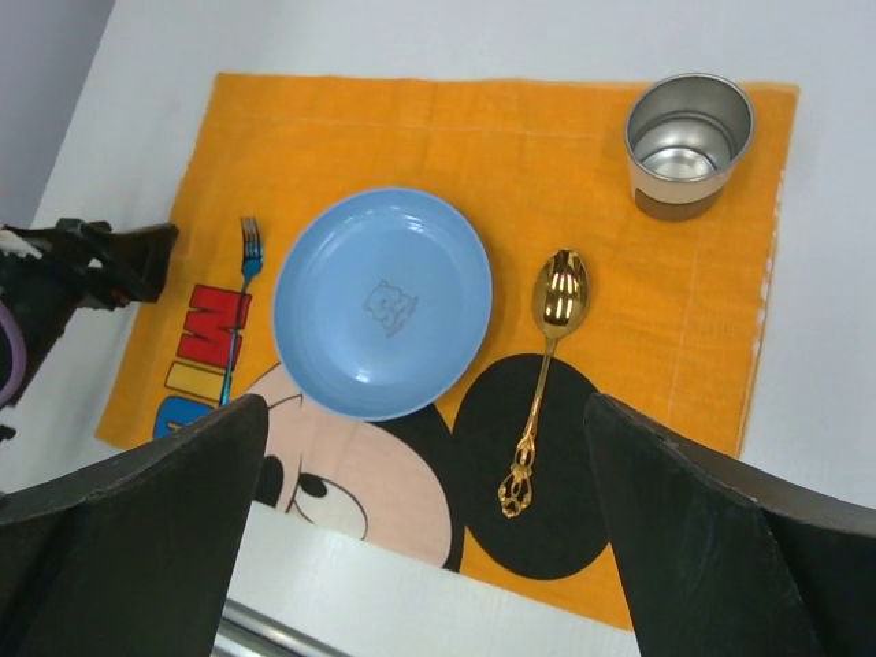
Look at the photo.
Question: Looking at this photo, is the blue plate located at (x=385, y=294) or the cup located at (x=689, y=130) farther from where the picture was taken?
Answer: the blue plate

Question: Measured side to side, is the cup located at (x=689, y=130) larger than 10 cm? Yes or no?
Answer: no

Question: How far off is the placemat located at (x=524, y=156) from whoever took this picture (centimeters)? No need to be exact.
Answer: 46 cm

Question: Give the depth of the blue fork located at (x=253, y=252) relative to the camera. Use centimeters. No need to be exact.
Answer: 53 cm

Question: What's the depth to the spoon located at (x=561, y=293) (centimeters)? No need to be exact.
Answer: 40 cm

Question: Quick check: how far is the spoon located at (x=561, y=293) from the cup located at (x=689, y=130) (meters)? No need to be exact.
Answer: 0.15 m

